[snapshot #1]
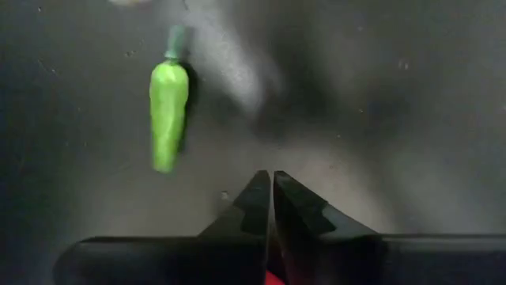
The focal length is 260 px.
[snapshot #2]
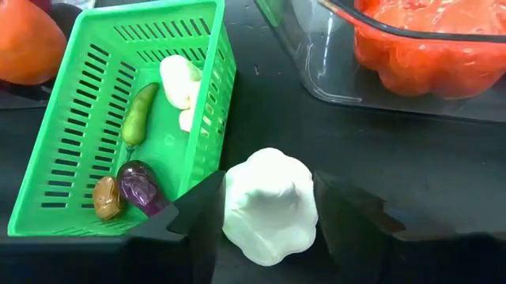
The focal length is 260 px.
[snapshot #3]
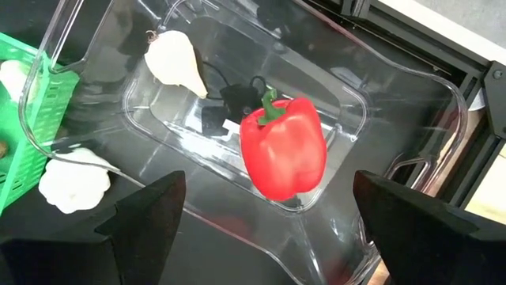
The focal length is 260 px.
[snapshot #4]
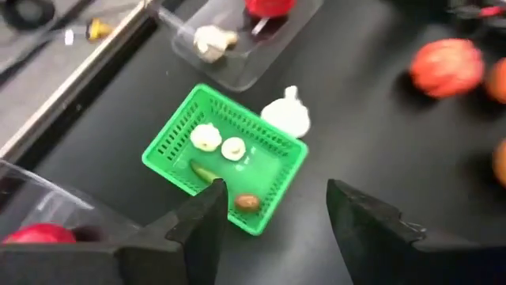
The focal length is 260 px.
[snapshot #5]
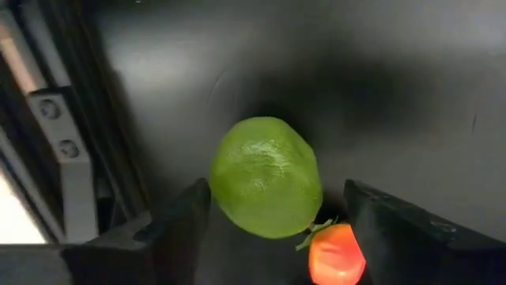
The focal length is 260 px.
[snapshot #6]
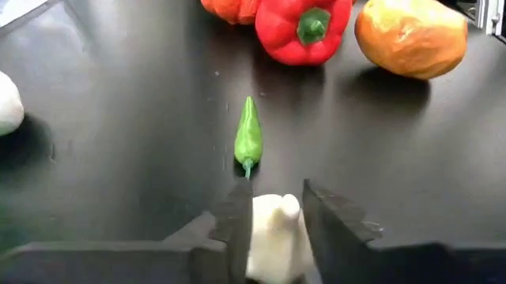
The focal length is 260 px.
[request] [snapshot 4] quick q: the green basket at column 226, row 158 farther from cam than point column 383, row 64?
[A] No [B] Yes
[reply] [A] No
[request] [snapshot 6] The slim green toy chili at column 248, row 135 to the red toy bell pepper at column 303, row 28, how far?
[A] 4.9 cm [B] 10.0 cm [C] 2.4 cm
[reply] [B] 10.0 cm
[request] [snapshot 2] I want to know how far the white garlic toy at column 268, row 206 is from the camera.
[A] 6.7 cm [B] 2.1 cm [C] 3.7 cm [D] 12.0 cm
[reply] [D] 12.0 cm
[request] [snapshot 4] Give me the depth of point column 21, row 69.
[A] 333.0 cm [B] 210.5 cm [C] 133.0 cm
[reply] [C] 133.0 cm
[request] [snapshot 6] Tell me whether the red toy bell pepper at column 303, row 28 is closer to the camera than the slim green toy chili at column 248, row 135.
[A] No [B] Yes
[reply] [A] No
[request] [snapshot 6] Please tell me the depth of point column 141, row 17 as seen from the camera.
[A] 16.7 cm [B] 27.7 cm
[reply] [B] 27.7 cm
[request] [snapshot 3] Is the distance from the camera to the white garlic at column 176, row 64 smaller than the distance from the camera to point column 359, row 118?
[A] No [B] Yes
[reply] [B] Yes
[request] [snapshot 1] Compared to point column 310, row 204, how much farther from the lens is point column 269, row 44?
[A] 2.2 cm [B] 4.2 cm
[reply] [B] 4.2 cm
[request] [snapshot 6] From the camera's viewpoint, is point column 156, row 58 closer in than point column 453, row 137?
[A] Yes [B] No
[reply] [B] No
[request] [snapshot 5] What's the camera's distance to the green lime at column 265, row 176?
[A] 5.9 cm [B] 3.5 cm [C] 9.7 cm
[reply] [C] 9.7 cm
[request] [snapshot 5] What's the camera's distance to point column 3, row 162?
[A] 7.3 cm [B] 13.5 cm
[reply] [B] 13.5 cm
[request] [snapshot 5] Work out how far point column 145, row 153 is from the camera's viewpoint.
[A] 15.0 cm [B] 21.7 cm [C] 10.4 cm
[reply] [A] 15.0 cm
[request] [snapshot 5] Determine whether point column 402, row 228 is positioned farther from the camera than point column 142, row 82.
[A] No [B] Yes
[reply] [A] No
